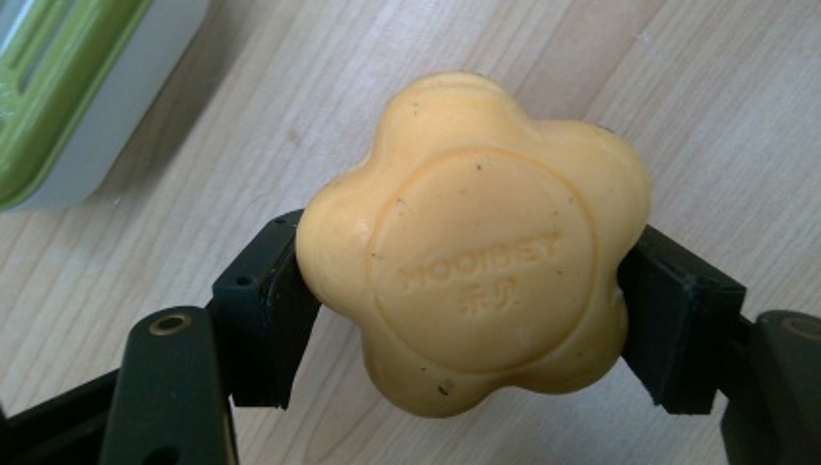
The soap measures 0.055 m across.
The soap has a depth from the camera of 0.058 m.
